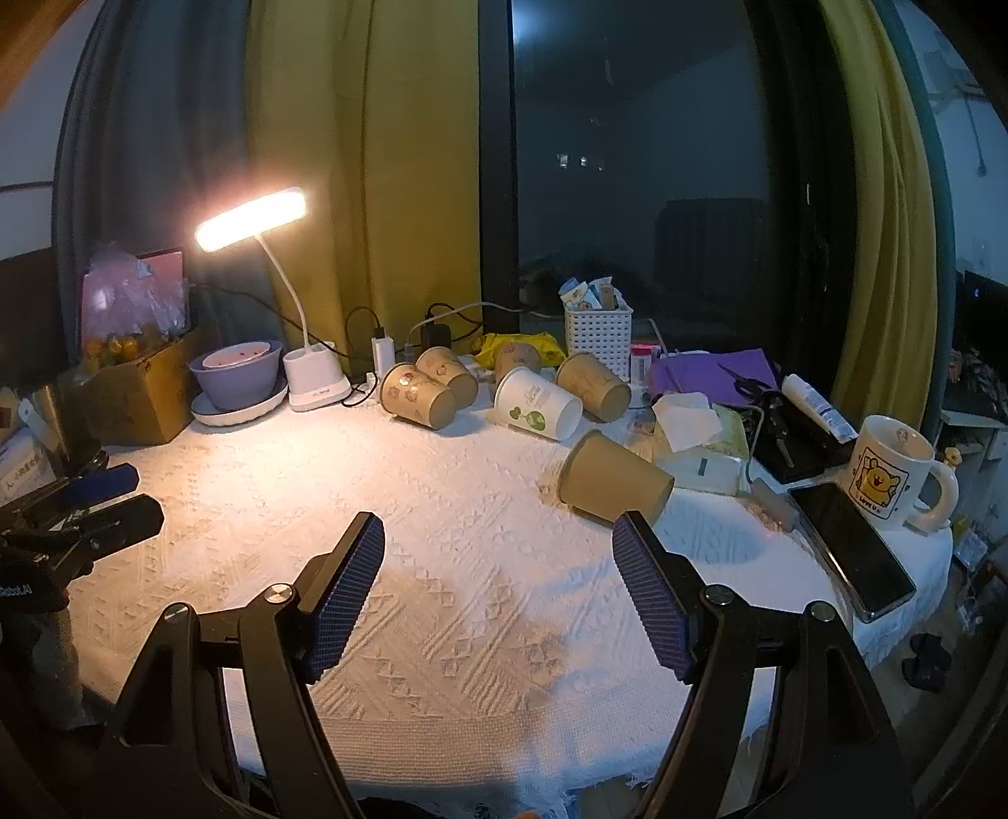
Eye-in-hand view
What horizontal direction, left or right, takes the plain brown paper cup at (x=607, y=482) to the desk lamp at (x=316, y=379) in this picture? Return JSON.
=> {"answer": "left"}
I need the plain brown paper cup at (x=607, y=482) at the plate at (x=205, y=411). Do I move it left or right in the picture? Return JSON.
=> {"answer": "left"}
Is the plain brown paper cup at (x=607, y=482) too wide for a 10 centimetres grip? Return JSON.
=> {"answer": false}
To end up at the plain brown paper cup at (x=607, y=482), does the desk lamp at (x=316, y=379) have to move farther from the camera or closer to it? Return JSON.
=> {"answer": "closer"}
